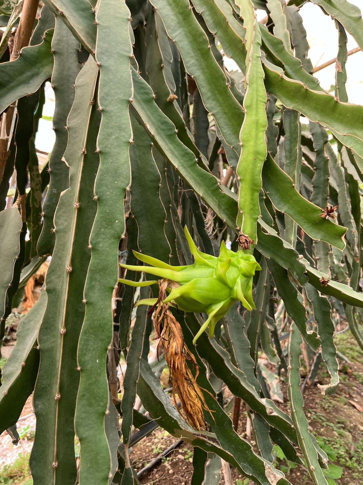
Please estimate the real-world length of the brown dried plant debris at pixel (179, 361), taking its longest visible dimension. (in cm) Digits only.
16.8
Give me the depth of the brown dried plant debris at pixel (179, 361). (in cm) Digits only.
43.7
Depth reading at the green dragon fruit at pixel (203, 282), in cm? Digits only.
42.5
